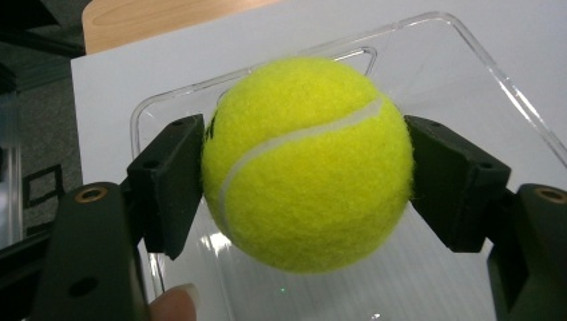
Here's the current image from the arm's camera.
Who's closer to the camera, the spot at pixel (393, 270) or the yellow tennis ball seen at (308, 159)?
yellow tennis ball seen at (308, 159)
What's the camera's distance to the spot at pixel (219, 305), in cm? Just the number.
15.6
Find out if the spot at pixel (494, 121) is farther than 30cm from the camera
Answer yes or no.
No.
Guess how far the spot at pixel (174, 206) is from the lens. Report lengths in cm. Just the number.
8.1
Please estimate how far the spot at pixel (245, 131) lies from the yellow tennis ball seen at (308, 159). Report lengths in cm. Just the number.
2.0
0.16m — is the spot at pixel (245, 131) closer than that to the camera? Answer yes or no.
Yes.
